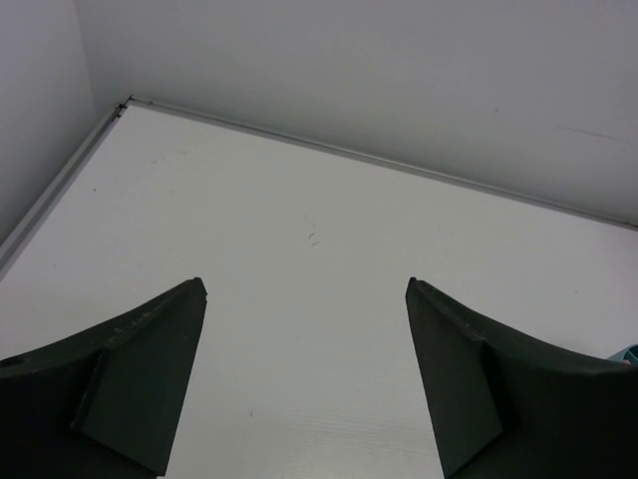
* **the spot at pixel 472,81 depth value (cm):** 69.1
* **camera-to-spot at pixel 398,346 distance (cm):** 50.6
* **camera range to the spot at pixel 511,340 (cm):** 8.6
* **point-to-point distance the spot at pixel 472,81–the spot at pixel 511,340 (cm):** 71.4
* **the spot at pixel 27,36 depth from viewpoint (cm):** 53.6
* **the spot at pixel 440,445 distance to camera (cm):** 11.4
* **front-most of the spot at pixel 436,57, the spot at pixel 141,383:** spot at pixel 141,383
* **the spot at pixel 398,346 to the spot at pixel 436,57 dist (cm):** 48.8
